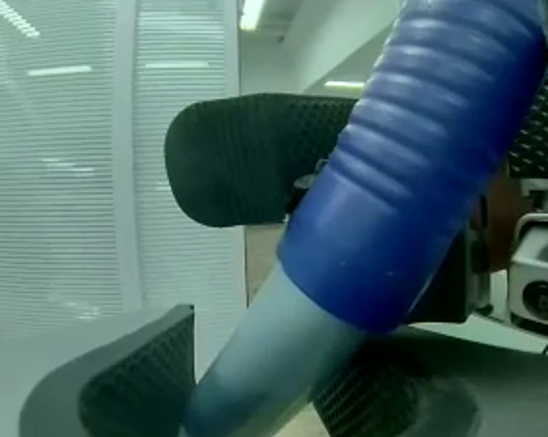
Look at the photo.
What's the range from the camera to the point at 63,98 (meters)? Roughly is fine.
Approx. 0.99 m.
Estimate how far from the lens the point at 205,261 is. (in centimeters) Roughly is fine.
Approx. 126 cm.
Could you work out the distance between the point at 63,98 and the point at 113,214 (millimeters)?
Approx. 558 mm.
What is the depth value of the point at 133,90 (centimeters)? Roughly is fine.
Approx. 105 cm.
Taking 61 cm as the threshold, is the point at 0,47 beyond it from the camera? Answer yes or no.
Yes.
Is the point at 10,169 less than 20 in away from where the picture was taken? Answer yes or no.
No.
